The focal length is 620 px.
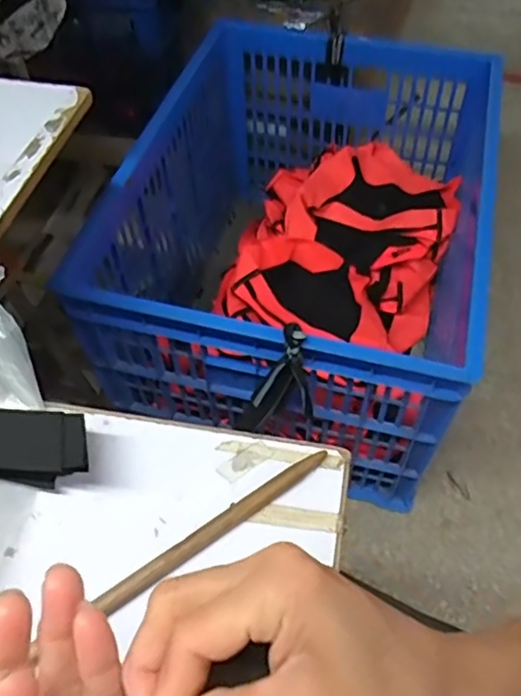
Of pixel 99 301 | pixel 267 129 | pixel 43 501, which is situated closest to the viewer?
pixel 43 501

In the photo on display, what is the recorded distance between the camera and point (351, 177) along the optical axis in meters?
1.320

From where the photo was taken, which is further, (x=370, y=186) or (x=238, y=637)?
(x=370, y=186)

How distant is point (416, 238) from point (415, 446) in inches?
18.04

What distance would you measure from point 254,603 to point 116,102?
168.0 cm

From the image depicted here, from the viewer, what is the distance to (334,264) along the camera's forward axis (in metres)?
1.255

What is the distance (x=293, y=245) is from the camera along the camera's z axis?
48.84 inches

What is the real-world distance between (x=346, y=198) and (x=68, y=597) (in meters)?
1.223

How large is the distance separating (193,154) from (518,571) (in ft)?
3.349

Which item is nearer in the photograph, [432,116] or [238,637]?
[238,637]

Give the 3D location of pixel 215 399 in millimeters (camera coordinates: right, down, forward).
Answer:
(-77, 88, 1080)

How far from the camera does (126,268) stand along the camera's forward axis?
3.630 feet

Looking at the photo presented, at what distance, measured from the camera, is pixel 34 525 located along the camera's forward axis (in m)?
0.426

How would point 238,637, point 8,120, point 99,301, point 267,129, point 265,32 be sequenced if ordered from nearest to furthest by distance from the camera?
point 238,637 → point 8,120 → point 99,301 → point 265,32 → point 267,129

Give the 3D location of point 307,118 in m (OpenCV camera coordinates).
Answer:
(0.111, -0.536, 1.419)

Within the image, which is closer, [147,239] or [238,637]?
[238,637]

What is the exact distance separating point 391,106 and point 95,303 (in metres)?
0.857

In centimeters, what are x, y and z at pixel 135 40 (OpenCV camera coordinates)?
(-30.8, -75.9, 150.1)

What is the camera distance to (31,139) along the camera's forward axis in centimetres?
64.7

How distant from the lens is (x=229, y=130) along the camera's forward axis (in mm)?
1450

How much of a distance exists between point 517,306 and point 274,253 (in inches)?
23.44

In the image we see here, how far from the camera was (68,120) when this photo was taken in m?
0.669

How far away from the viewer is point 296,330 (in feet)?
2.666
